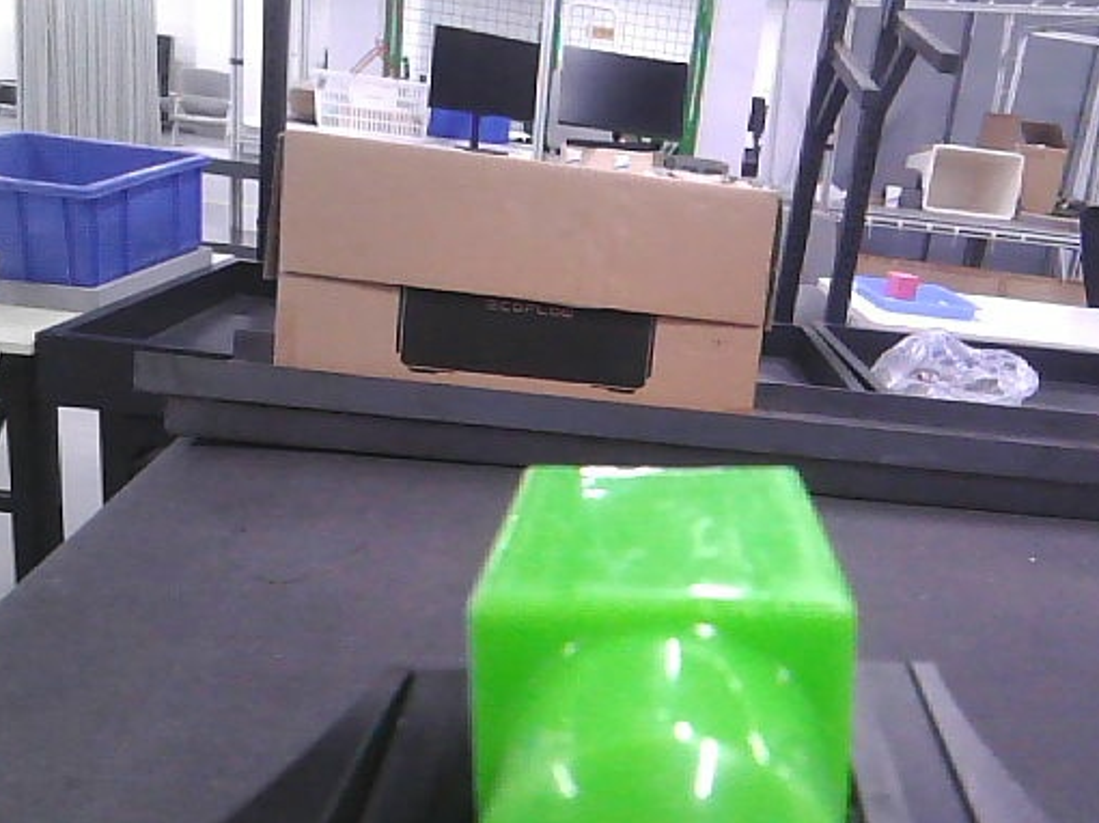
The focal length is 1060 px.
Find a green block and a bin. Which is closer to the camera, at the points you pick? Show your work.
Green block: at (662, 589), depth ≈ 9.0 cm
Bin: at (82, 205), depth ≈ 140.9 cm
Comparison: 9.0 < 140.9
Closer to the camera: green block
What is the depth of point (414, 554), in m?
0.812
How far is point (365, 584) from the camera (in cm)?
75.7
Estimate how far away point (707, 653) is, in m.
0.086
